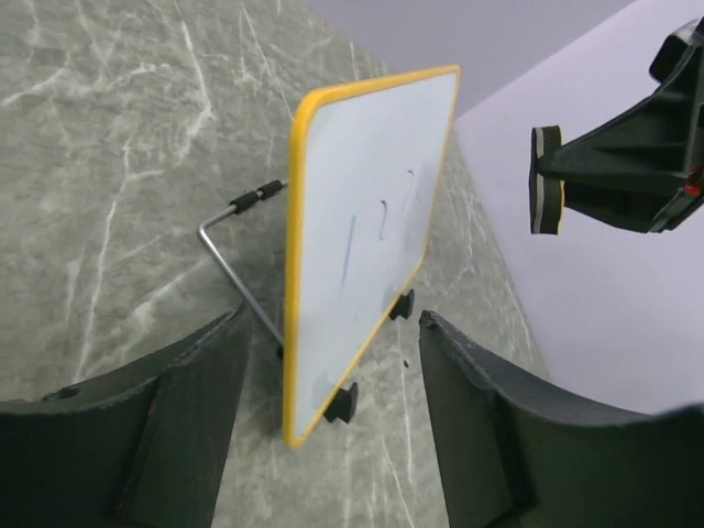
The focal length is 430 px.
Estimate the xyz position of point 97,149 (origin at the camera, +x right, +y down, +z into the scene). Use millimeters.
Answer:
(-160, -74, 269)

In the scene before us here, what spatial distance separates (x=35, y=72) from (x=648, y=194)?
38.7 centimetres

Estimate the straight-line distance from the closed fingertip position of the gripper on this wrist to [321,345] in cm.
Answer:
11.1

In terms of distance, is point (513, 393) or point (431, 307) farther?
point (431, 307)

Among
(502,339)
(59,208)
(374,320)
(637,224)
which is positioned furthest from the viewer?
(502,339)

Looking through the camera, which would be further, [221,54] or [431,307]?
[431,307]

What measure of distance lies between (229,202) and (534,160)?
225 mm

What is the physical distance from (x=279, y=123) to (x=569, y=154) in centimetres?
27.4

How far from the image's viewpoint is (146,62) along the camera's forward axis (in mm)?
330

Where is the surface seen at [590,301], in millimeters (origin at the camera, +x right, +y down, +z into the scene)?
(436, 64, 778)

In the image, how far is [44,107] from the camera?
9.99 inches

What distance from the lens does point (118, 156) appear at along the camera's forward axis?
27.8 centimetres

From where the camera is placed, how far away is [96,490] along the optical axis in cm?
6.5

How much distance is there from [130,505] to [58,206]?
219 mm

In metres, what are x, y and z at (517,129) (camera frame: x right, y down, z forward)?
(0.342, -0.281, 0.876)

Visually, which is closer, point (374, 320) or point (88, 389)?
point (88, 389)

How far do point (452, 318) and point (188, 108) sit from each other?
39.0 cm

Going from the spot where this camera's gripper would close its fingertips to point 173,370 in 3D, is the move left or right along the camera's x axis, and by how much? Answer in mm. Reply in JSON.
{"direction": "left", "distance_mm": 31}

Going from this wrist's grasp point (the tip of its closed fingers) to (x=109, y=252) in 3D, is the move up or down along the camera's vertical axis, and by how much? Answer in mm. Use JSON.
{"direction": "up", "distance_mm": 26}

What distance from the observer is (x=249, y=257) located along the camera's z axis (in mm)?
330

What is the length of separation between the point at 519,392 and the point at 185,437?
2.81 inches

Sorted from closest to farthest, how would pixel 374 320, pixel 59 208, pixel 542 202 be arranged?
1. pixel 59 208
2. pixel 542 202
3. pixel 374 320

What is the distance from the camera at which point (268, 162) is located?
39.6 cm

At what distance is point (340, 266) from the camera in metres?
0.25

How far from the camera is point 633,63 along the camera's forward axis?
0.75 meters

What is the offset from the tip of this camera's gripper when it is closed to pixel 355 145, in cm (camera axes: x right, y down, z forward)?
(0.9, -8.0, 7.1)

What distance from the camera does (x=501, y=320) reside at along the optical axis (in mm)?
687
